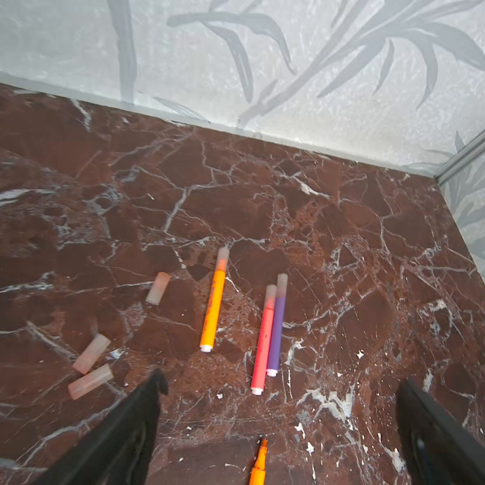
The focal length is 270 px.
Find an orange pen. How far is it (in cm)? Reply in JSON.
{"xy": [218, 283], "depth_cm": 36.7}
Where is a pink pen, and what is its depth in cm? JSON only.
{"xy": [261, 362], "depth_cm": 34.5}
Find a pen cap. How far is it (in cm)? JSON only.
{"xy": [223, 253], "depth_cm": 39.2}
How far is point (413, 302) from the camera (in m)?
0.513
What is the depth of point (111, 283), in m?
0.329
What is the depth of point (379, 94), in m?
0.559
